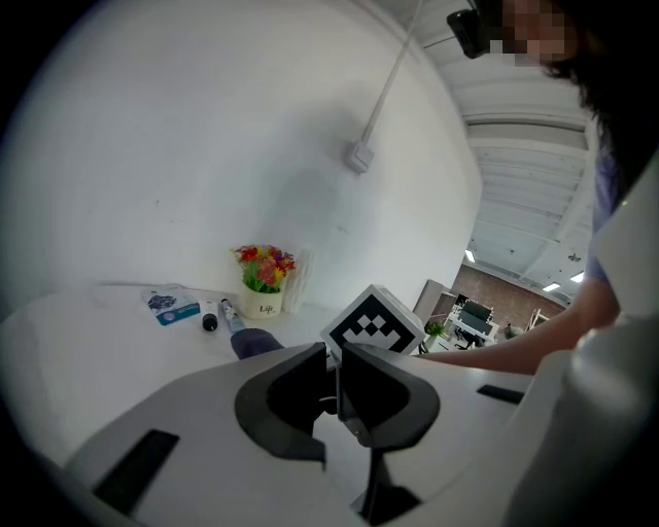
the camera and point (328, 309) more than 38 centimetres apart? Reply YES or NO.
YES
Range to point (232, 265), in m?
~0.408 metres
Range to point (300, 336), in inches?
~15.4 inches
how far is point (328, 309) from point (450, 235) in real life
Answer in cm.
~123.8 centimetres
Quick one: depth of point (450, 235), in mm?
~1129 millimetres
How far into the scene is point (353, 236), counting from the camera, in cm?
~60.1 centimetres
